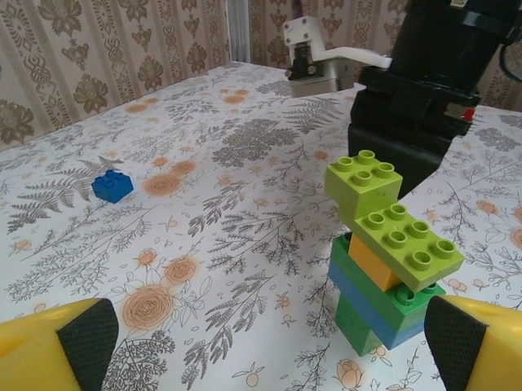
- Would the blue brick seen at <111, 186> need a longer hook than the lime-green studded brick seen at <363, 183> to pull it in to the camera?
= yes
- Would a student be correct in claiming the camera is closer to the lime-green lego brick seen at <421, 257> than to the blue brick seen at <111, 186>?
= yes
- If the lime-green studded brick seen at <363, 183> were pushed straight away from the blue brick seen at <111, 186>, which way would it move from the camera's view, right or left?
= right
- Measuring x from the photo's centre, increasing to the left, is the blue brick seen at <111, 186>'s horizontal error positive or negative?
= positive
